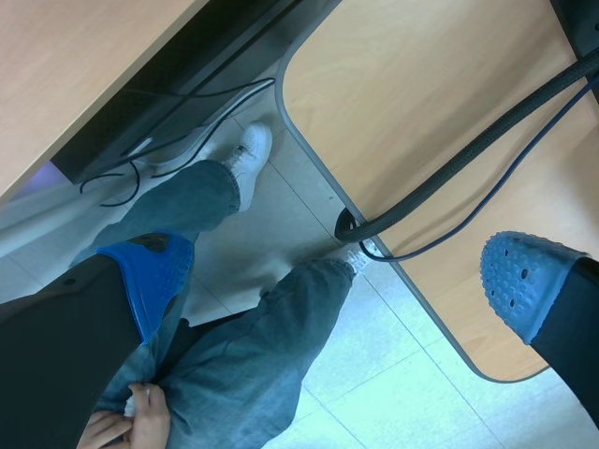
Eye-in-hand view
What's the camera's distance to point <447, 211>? about 0.378m
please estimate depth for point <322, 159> about 0.363m
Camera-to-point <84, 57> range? about 0.350m
